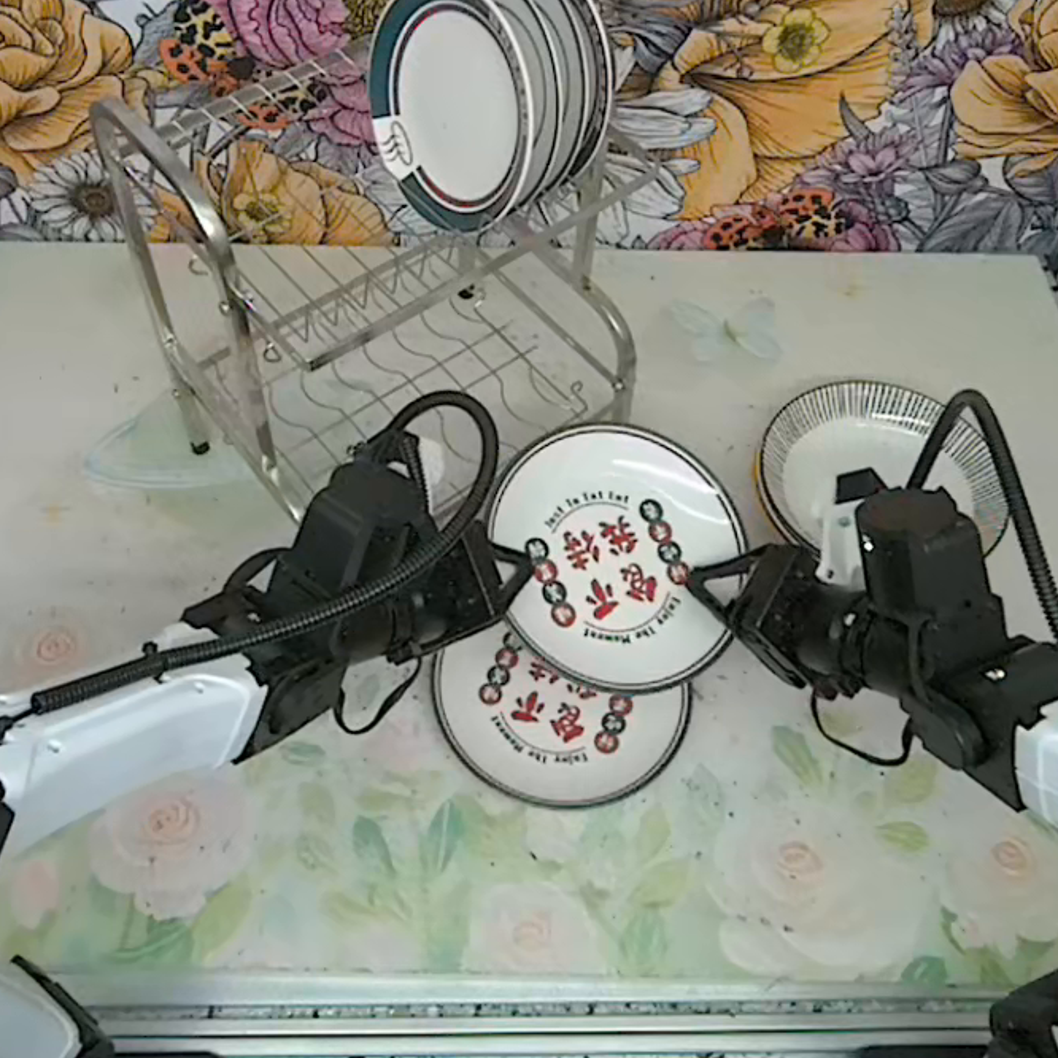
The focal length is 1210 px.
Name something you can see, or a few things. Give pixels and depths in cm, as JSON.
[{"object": "green rim white plate", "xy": [467, 107], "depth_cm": 80.9}]
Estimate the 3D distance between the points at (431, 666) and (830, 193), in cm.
64.1
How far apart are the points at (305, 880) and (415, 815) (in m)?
0.089
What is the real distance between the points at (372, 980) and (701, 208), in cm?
77.9
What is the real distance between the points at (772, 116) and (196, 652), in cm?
78.7
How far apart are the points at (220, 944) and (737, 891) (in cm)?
35.9
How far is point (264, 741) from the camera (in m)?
0.648
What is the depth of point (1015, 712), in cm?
60.7
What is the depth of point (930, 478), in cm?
78.9
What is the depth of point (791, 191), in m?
1.223
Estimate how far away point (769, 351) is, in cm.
117.9
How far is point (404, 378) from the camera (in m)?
1.067
